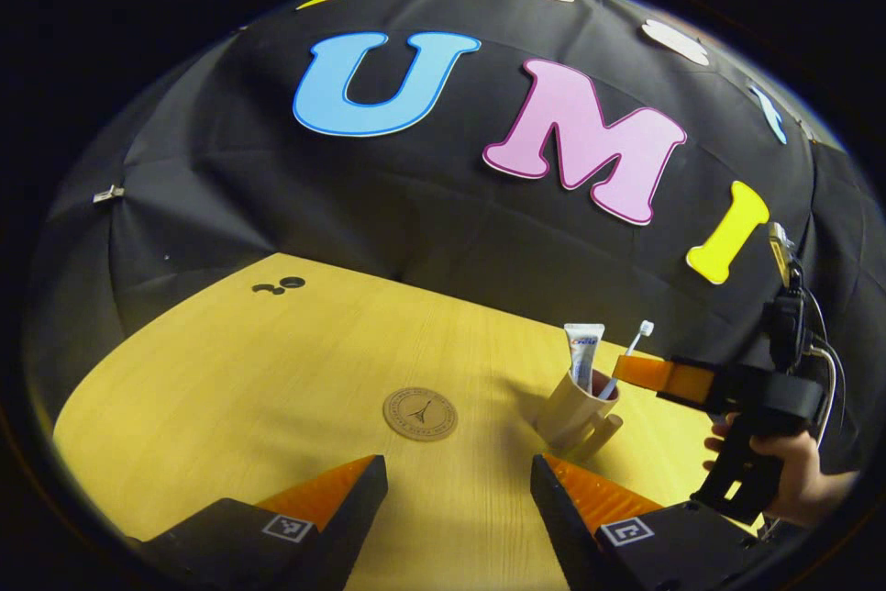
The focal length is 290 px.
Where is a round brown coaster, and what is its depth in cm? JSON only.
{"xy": [419, 413], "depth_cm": 32.7}
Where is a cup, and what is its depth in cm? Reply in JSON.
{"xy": [575, 411], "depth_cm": 30.7}
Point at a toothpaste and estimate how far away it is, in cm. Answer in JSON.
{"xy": [585, 350], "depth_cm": 31.7}
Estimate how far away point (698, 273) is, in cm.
51.7
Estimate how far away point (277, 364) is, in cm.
31.1
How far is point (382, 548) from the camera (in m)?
0.172
